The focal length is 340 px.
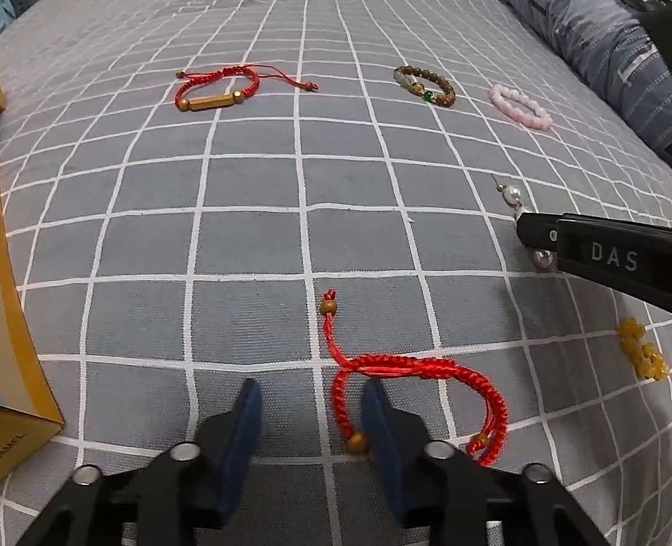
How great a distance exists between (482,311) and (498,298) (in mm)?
14

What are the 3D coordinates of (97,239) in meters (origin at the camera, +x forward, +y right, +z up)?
(0.136, -0.116, 0.020)

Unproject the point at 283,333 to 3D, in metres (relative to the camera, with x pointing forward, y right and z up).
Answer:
(0.126, -0.020, -0.023)

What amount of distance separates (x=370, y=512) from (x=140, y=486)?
7.6 cm

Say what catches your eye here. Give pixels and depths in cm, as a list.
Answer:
- grey checked bedspread (259, 211): 15.5 cm

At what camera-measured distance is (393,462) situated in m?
0.073

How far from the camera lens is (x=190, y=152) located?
0.170 metres

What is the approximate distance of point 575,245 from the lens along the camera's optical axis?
0.317 ft

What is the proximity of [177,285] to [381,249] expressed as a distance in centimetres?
9.1

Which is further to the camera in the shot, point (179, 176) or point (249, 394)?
point (179, 176)

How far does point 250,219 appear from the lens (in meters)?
0.152

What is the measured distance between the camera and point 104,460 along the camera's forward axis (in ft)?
0.293

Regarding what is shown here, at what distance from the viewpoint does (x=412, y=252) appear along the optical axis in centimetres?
15.5

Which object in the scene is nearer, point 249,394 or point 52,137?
point 249,394

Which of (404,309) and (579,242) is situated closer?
(579,242)

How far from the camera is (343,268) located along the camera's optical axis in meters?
0.145

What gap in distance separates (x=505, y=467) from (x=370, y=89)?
0.257 metres

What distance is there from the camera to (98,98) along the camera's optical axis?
8.13 inches
